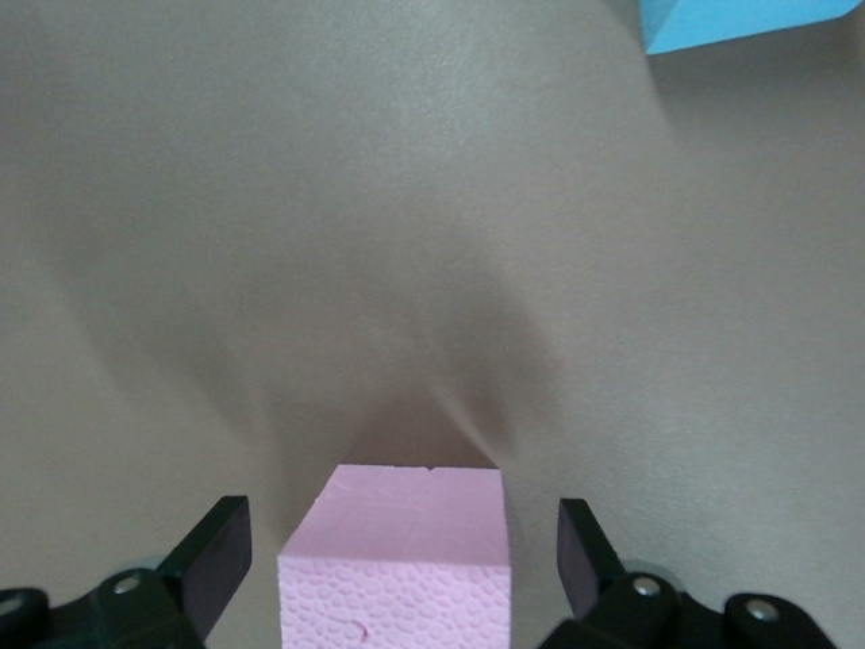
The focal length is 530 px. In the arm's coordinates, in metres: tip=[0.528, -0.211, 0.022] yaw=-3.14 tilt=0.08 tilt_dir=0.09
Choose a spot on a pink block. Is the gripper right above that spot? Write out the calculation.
Pink block: pixel (395, 561)
Going straight down, the gripper lands at: (403, 528)
Error right in the picture ≈ 0.002 m
Error up in the picture ≈ 0.005 m, ignoring height (the point only appears below the landing spot because of the viewpoint)
Picture right, in the arm's axes = (cos(yaw), sin(yaw)) = (cos(-3.14), sin(-3.14)) = (-1.000, -0.002)
Picture up, in the arm's axes = (-sin(yaw), cos(yaw)) = (0.002, -1.000)
Move = error right * picture right + error up * picture up = 0.002 * (-1.000, -0.002) + 0.005 * (0.002, -1.000) = (-0.002, -0.005) m
Goal = tip + move = (0.528, -0.211) + (-0.002, -0.005) = (0.526, -0.216) m
Distance to move = sqrt((-0.002)^2 + (-0.005)^2) = 0.005 m
Lined up (within 0.02 m)? 0.005 < 0.02, so yes
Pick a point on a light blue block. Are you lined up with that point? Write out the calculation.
Light blue block: pixel (673, 23)
Going straight down, the gripper lands at: (403, 528)
Error right in the picture ≈ 0.079 m
Error up in the picture ≈ 0.149 m
Picture right, in the arm's axes = (cos(yaw), sin(yaw)) = (cos(-3.14), sin(-3.14)) = (-1.000, -0.002)
Picture up, in the arm's axes = (-sin(yaw), cos(yaw)) = (0.002, -1.000)
Move = error right * picture right + error up * picture up = 0.079 * (-1.000, -0.002) + 0.149 * (0.002, -1.000) = (-0.079, -0.149) m
Goal = tip + move = (0.528, -0.211) + (-0.079, -0.149) = (0.449, -0.360) m
Distance to move = sqrt((-0.079)^2 + (-0.149)^2) = 0.169 m
Lined up (within 0.02 m)? 0.169 >= 0.02, so no
